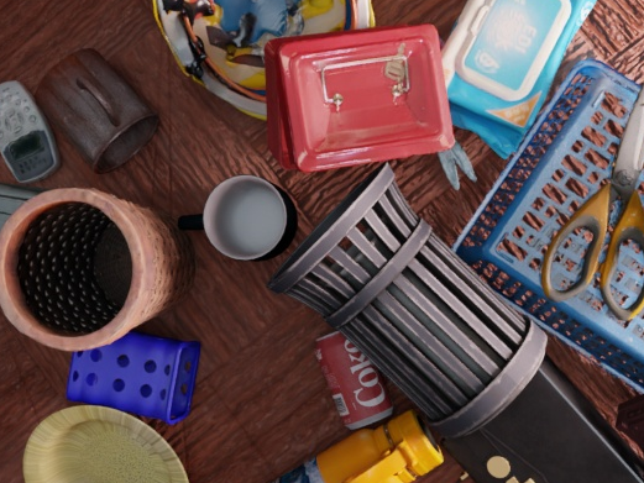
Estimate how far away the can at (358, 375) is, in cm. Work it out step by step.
Edges: (334, 332), (371, 426)
True size ~ 10.2 cm
Size in the image = sqrt((371 - 334)**2 + (426 - 332)**2) = 101 px
Focal length ~ 1130 px
Depth = focal length * true size / size in the image = 1130 * 10.2 / 101 = 114.1 cm
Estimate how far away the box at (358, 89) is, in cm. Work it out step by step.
Edges: (266, 108), (446, 87)
True size ~ 17.3 cm
Size in the image = sqrt((446 - 266)**2 + (108 - 87)**2) = 181 px
Depth = focal length * true size / size in the image = 1130 * 17.3 / 181 = 108.0 cm
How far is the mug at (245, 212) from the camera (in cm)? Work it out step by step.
Edges: (178, 219), (297, 219)
True size ~ 12.2 cm
Size in the image = 297 - 178 = 119 px
Depth = focal length * true size / size in the image = 1130 * 12.2 / 119 = 115.8 cm
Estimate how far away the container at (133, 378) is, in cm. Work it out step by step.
Edges: (70, 362), (195, 384)
True size ~ 13.2 cm
Size in the image = sqrt((195 - 70)**2 + (384 - 362)**2) = 127 px
Depth = focal length * true size / size in the image = 1130 * 13.2 / 127 = 117.4 cm
